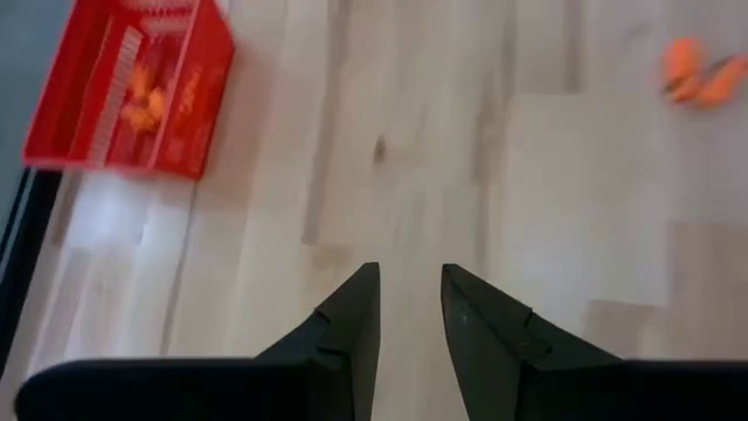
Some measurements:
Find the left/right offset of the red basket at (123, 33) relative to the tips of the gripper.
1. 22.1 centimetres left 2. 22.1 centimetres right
1. 22.1 centimetres left
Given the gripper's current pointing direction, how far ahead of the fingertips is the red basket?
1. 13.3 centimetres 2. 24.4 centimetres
2. 24.4 centimetres
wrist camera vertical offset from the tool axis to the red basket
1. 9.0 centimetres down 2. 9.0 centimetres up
2. 9.0 centimetres up
